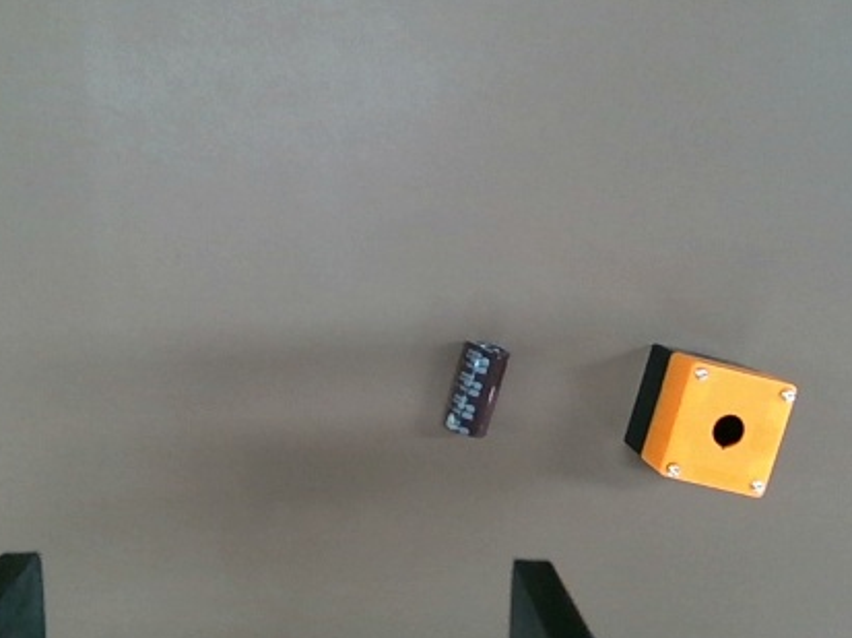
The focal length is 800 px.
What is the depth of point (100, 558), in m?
0.580
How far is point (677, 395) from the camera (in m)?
0.524
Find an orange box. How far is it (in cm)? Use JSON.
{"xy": [710, 418], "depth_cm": 51.5}
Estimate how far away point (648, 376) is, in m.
0.569
